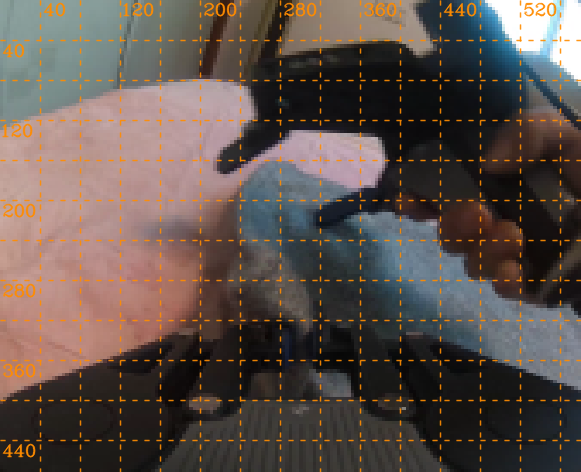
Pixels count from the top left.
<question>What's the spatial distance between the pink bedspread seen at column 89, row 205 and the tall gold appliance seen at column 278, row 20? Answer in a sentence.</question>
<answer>It comes to 125.6 cm.</answer>
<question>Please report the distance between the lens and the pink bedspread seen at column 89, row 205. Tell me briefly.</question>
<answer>Estimated at 22.4 cm.</answer>
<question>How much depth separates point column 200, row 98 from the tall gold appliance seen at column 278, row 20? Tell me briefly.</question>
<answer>by 60.7 cm</answer>
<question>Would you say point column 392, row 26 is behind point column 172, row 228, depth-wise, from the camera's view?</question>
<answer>Yep.</answer>
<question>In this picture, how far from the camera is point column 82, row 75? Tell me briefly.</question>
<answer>Maybe 62.2 cm.</answer>
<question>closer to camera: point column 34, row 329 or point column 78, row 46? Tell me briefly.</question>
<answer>Point column 34, row 329, I think.</answer>
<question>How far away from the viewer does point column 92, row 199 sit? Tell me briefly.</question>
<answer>About 23.1 cm from the camera.</answer>
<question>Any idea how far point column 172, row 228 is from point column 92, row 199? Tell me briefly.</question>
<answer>About 8.1 cm apart.</answer>
